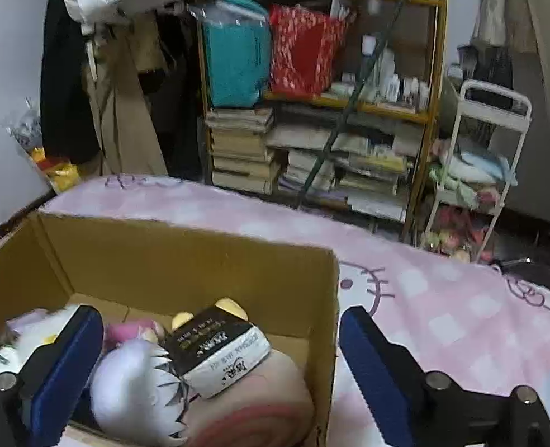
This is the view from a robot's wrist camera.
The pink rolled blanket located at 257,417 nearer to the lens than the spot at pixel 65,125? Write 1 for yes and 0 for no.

1

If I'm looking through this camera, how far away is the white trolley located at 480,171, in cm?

75.5cm

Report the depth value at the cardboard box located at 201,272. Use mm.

249mm

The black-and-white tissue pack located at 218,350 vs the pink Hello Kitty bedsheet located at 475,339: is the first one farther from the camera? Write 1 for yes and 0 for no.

0

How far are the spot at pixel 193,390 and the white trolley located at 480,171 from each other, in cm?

84.9cm

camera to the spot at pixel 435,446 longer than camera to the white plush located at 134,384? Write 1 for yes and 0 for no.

0

